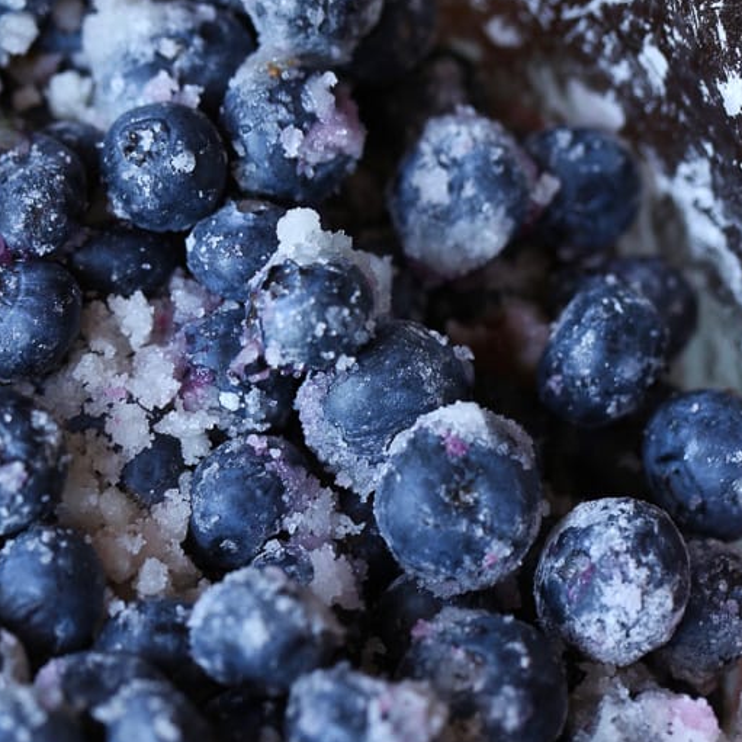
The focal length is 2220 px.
Operator: Give me the depth of the dark blue berry at (x=613, y=580). Give it in centimeters. Roughly is fine. Don't use digits.
Robot: nineteen centimetres
Operator: How far does the camera sit from point (x=571, y=442) in centimeters? Roughly is fine. Don't use digits.
Robot: twenty-two centimetres
Operator: Check: point (x=188, y=137) nearer than 11 centimetres to camera?
Robot: no
Operator: Tell me how far into the scene point (x=514, y=384) sits, measured from the camera. Give it in centimeters. Roughly is fine. Don't use digits.
Robot: twenty-two centimetres
